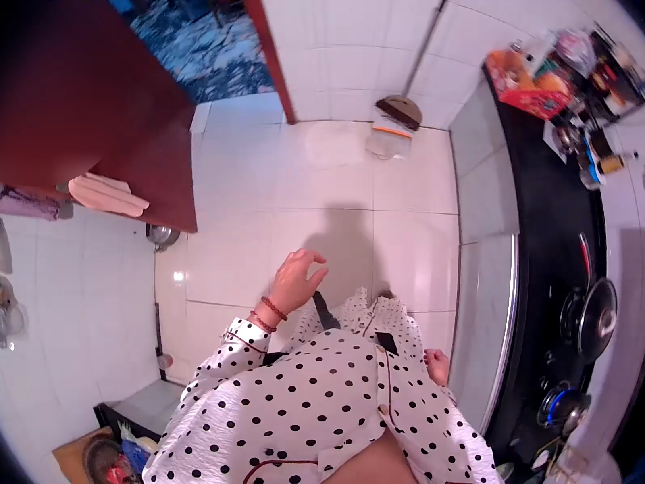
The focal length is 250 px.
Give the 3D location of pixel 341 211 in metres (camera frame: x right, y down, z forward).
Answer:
(0.107, -0.176, 1.412)

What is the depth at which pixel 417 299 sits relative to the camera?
4.330ft

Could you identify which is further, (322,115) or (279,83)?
(322,115)

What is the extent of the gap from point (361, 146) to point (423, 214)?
21.50 inches

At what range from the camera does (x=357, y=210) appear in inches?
55.27

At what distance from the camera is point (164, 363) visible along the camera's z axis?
1.274 m

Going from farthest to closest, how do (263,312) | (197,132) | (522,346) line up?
(197,132), (522,346), (263,312)

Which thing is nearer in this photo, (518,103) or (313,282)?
(313,282)

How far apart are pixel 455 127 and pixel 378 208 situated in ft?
2.356

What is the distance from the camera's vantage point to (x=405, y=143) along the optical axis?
138.9cm

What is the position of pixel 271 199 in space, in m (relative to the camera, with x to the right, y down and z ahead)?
(-0.306, -0.252, 1.448)

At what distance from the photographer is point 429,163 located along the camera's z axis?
1.385m

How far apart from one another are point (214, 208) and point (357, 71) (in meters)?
1.159

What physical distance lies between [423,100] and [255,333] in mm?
1487

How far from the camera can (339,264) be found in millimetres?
1404

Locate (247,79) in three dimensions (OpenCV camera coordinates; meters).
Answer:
(-0.579, -1.233, 1.531)

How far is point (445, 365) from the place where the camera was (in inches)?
21.63

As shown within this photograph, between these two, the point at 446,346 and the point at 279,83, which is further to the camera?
the point at 446,346

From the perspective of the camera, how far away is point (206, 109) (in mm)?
1544

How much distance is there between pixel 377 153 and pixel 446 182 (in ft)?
1.527

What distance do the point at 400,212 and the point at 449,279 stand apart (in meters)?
0.497

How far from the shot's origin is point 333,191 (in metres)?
1.399

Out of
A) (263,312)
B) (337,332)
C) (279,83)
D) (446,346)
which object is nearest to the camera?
(337,332)
